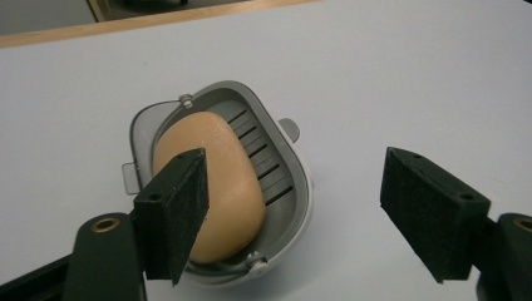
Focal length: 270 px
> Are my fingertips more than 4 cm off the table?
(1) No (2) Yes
2
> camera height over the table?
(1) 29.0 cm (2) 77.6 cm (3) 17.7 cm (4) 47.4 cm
3
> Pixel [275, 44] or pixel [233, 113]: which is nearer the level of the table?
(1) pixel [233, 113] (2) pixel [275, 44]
2
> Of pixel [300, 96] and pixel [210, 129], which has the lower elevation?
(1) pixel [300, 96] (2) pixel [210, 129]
1
